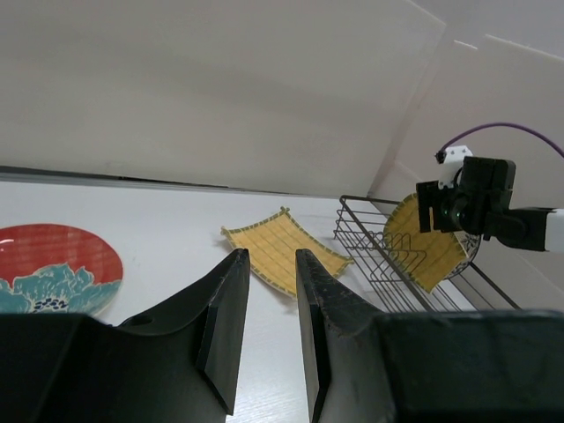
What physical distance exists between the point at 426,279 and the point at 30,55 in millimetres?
862

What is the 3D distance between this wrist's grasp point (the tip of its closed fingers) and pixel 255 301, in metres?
0.468

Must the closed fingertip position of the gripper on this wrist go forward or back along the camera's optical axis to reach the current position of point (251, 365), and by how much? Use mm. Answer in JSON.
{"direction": "forward", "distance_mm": 345}

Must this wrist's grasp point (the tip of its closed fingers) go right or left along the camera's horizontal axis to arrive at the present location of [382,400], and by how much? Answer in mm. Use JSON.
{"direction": "right", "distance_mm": 16}

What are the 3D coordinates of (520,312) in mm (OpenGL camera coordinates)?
(24, -10, -34)

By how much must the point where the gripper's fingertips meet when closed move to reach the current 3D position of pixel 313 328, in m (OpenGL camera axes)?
(0.012, -0.007, 0.077)

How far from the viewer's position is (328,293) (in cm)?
9.2

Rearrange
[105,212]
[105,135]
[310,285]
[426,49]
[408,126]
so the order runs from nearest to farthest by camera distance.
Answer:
[310,285], [105,212], [105,135], [426,49], [408,126]

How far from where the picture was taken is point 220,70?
0.718 metres

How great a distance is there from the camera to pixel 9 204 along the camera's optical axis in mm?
577

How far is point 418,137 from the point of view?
40.81 inches

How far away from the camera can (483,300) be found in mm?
866

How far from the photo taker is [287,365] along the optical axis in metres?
0.516

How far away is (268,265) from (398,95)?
645 millimetres

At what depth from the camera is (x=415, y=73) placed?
0.960m

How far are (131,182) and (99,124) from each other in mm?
138

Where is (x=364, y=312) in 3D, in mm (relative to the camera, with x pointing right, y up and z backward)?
(18, -22, -78)

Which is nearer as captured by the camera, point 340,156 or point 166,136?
point 166,136

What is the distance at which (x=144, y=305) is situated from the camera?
0.513m

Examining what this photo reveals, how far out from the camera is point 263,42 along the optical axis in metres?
0.723

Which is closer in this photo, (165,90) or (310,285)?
(310,285)

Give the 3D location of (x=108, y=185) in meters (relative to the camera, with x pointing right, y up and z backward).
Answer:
(-0.369, 0.065, -0.719)

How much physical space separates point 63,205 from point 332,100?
0.655 metres

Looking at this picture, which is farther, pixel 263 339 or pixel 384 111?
pixel 384 111

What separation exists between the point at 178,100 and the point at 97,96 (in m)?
0.151

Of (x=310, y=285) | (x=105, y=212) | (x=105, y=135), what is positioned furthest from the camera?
(x=105, y=135)

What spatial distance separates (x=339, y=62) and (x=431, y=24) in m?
0.280
